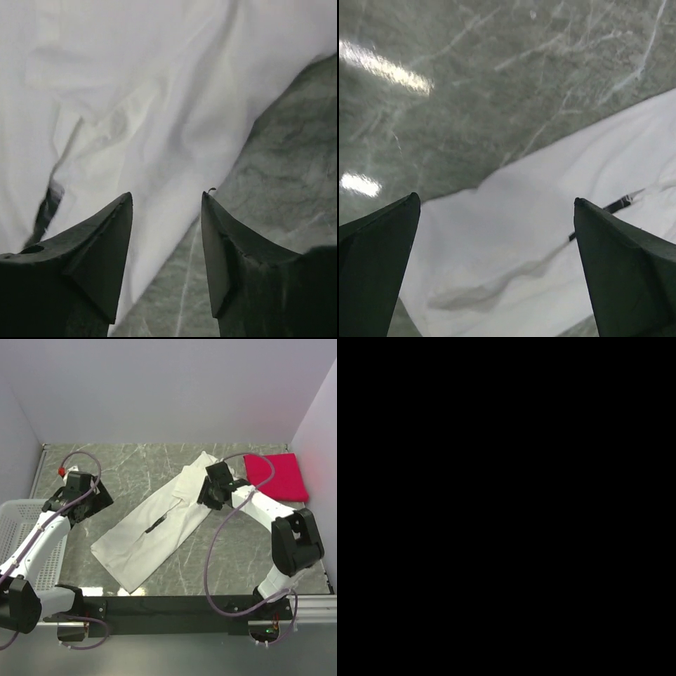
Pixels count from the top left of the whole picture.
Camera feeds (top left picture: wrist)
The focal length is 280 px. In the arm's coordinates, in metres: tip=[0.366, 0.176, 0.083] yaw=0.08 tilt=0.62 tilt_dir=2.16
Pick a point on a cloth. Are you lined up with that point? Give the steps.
Cloth: pixel (156, 91)
Going straight down, the gripper lands at: (197, 164)
Offset right in the image ~ -0.030 m
Offset up in the image ~ 0.053 m
Image right, in the arm's axes = (cos(yaw), sin(yaw)) = (cos(0.08), sin(0.08)) = (0.997, 0.080)
Image up, in the arm's axes = (-sin(yaw), cos(yaw)) = (-0.080, 0.997)
Move = offset right * image right + offset up * image up = -0.030 * (0.997, 0.080) + 0.053 * (-0.080, 0.997) = (-0.034, 0.050) m
Target = tip + move = (0.366, 0.176) + (-0.034, 0.050) = (0.332, 0.226) m
Distance to move = sqrt((-0.034)**2 + 0.050**2) = 0.060 m
Lined up (within 0.02 m)? 0.060 >= 0.02, so no
